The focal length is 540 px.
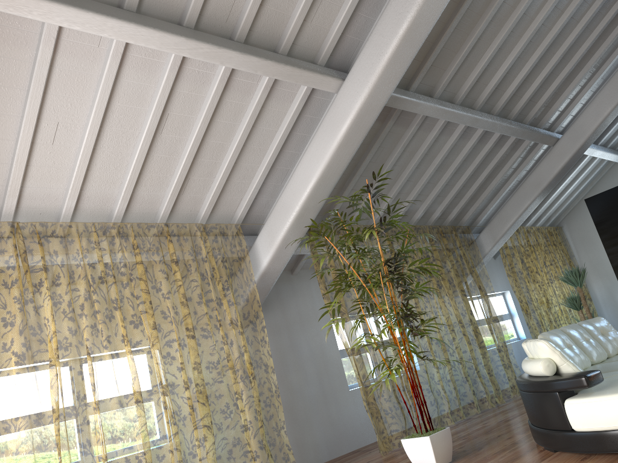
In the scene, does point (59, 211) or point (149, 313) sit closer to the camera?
point (59, 211)

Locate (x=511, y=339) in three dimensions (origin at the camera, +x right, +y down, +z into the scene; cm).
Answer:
(375, 200, 992)

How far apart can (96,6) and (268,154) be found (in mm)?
2150

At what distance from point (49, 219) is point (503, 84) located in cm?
513

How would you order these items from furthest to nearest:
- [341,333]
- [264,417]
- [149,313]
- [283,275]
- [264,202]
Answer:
[149,313]
[341,333]
[264,417]
[283,275]
[264,202]

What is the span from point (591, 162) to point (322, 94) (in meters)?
6.56

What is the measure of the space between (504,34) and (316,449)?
16.3 feet

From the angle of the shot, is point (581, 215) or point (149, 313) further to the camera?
point (149, 313)

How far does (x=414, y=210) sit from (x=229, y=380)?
15.9 feet

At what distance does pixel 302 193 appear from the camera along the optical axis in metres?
4.97

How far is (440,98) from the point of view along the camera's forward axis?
592 cm

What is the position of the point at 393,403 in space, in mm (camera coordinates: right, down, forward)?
(1423, 2881, 8981)

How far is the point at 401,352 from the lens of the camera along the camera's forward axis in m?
4.43

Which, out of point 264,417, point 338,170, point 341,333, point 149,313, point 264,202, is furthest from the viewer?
point 149,313

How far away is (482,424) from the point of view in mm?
5902

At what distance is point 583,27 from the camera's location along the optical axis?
627 cm

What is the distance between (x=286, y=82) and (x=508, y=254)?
15656 mm

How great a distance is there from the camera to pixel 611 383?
3672 mm

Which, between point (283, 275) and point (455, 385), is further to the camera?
point (455, 385)

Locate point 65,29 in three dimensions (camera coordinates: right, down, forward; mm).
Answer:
(-1547, -1286, 3400)

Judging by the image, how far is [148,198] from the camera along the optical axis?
4751 millimetres

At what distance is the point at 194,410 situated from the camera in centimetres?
957

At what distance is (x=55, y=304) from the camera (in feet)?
34.8
